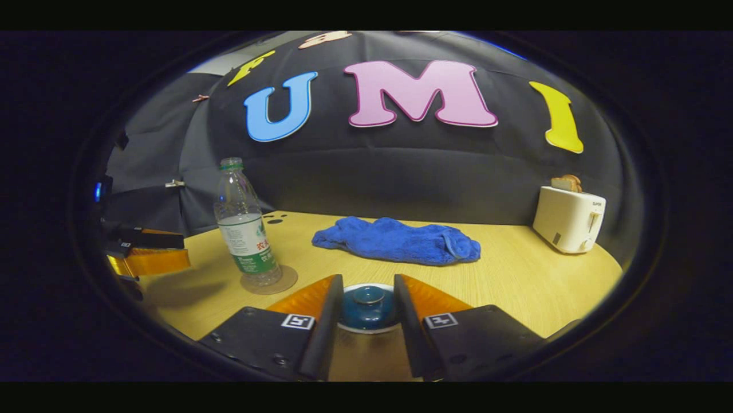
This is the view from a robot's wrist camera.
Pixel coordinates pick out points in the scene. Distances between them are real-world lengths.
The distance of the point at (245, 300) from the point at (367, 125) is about 47.2 centimeters.
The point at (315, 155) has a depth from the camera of 45.6 centimeters.
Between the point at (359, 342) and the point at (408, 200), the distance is 39.7 centimeters.
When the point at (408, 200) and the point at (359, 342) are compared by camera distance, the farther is the point at (408, 200).
